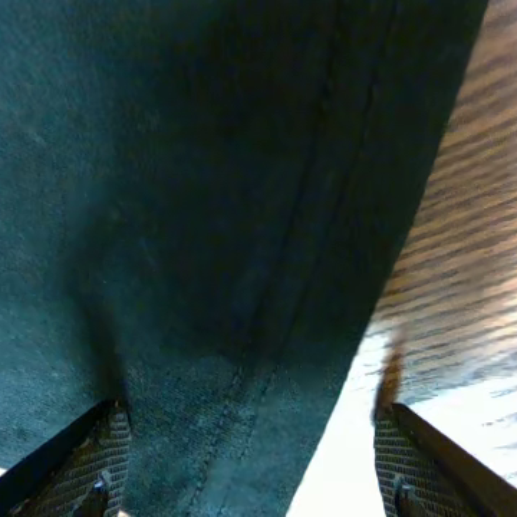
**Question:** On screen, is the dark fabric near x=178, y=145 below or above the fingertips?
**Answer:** The dark fabric near x=178, y=145 appears above the fingertips in the shot.

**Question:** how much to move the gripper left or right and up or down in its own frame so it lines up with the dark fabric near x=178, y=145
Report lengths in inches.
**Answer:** Shift 0.5 inches left and 2.2 inches up.

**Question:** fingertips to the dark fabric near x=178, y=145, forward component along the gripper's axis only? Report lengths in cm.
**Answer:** About 0.6 centimeters.

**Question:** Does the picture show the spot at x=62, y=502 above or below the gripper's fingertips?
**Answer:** The spot at x=62, y=502 appears below the gripper's fingertips in the picture.

